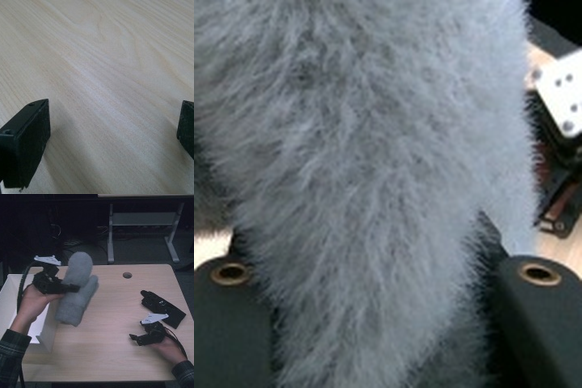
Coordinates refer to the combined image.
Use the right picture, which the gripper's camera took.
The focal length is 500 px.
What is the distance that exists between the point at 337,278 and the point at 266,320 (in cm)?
1.1

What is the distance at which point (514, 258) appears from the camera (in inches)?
3.26

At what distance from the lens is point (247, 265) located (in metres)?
0.08

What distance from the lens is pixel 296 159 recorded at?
66 millimetres

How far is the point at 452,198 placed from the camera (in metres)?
0.07

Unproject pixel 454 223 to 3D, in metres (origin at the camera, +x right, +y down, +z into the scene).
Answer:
(0.009, 0.004, 0.074)

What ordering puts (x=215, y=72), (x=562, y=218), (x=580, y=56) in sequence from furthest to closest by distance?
(x=562, y=218) → (x=580, y=56) → (x=215, y=72)

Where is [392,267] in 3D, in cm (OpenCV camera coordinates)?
(0.0, 1.0, 6.9)

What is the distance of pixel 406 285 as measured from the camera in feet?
0.23

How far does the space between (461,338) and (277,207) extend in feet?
0.11

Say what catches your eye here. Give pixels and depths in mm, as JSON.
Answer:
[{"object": "fur", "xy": [330, 118], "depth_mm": 65}]

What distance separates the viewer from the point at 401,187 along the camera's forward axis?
0.226ft

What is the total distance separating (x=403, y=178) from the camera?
69 mm

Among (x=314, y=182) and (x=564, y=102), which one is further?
(x=564, y=102)

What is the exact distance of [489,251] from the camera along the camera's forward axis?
0.274 feet

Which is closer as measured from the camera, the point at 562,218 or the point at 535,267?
the point at 535,267
